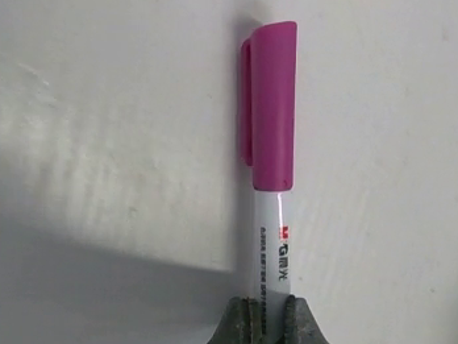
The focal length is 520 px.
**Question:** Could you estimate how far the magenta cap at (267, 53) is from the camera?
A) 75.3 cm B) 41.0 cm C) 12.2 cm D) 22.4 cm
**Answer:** C)

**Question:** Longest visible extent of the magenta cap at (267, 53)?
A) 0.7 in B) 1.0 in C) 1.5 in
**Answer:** C)

